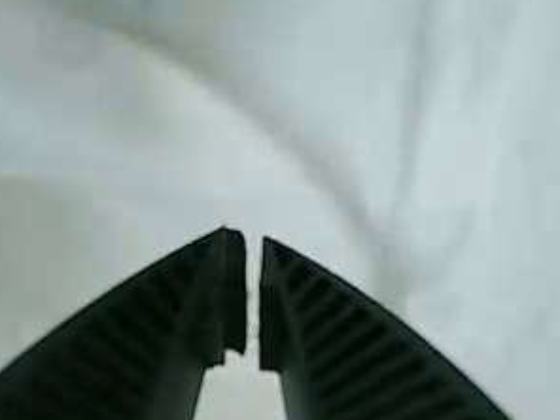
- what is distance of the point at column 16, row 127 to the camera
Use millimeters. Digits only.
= 184
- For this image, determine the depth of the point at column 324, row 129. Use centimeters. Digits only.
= 18.6
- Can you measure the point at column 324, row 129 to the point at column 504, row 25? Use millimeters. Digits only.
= 44
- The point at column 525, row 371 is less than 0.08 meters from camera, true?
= no
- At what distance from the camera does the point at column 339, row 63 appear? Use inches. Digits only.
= 7.1
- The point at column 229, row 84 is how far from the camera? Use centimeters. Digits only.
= 18.2
